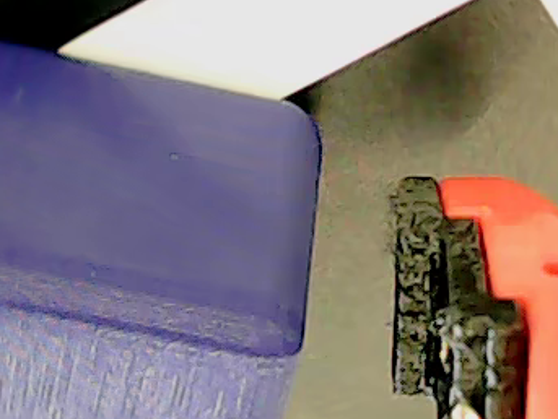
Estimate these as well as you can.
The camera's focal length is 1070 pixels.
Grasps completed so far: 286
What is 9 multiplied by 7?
It is 63

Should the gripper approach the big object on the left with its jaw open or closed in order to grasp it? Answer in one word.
Open

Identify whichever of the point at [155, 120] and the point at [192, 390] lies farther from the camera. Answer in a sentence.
Of the point at [155, 120] and the point at [192, 390], the more remote from the camera is the point at [155, 120].

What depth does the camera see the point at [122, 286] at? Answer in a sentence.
From the lens, the point at [122, 286] is about 9.8 centimetres away.

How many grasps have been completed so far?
286 grasps have been completed so far.

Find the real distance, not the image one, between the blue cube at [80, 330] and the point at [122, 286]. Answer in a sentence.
The segment joining the blue cube at [80, 330] and the point at [122, 286] has a length of 0.5 centimetres.

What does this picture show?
A close-up of a large blue-purple block-like object with a rounded corner on a grey surface, with a white flat shape behind it and a red and black gripper part at the right.

